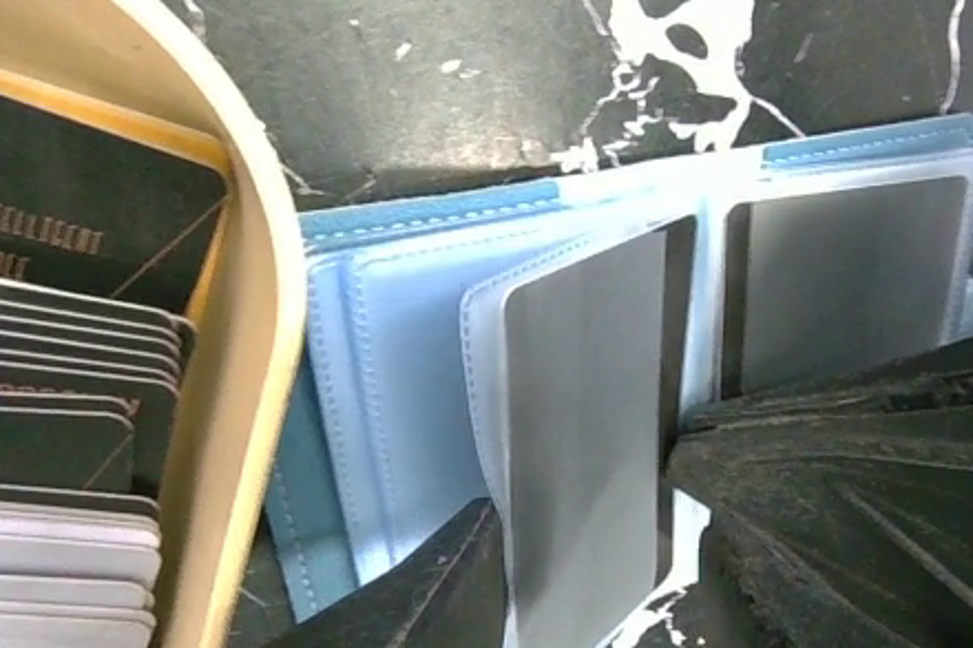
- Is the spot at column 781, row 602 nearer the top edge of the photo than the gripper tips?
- No.
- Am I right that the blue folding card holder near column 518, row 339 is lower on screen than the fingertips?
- No.
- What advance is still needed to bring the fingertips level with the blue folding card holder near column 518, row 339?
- 2.3 cm.
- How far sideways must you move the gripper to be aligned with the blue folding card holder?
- Left: 1.4 cm.
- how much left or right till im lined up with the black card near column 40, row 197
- Left: 6.8 cm.
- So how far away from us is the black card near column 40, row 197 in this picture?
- 10.4 cm.
